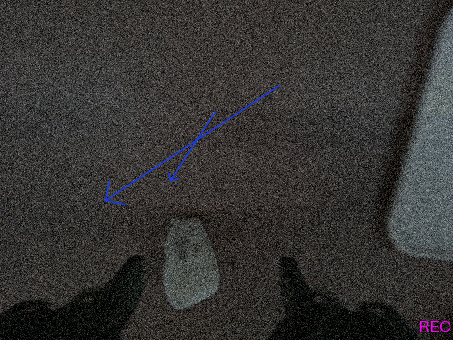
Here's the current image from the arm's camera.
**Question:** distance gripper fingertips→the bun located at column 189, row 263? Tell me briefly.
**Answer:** The gap is 5.4 centimeters.

